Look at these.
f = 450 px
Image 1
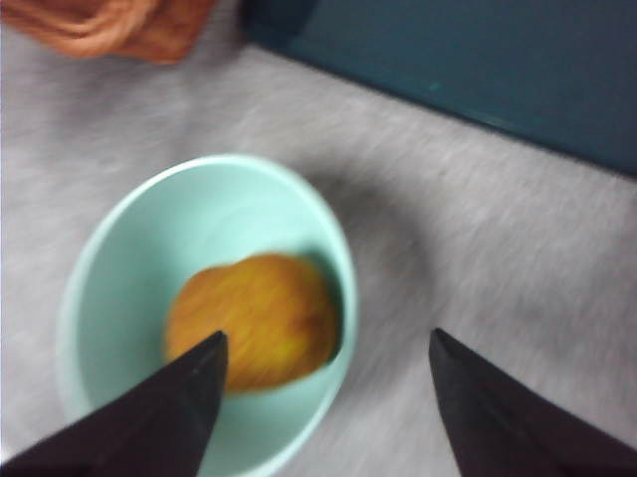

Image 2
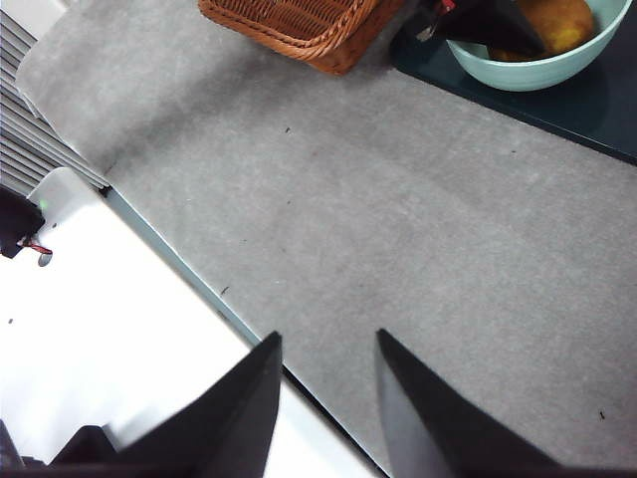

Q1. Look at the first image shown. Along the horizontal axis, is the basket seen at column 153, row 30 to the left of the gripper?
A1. yep

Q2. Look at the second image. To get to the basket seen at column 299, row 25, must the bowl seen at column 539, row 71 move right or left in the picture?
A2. left

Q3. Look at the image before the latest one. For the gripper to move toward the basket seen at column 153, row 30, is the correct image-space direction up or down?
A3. up

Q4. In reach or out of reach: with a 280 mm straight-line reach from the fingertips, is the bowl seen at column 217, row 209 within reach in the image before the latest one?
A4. yep

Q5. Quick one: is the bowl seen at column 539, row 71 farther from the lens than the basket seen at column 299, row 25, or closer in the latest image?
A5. closer

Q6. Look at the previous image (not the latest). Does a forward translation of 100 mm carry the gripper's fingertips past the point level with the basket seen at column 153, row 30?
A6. nope

